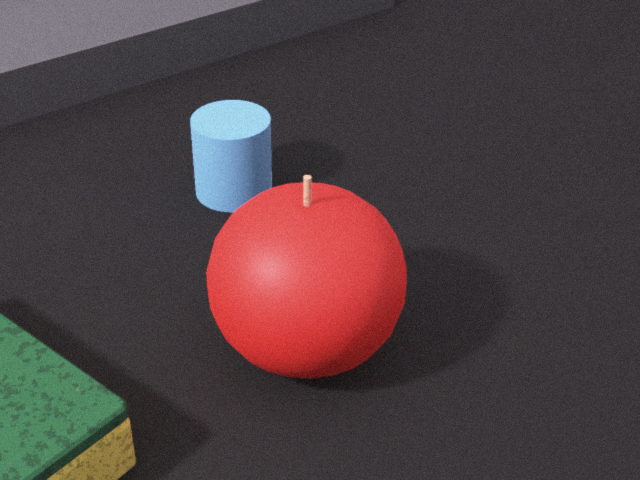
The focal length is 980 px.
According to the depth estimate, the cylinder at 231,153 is 39.0 centimetres from the camera.
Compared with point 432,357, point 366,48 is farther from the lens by 19.4 centimetres.
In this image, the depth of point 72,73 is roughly 47.0 centimetres.
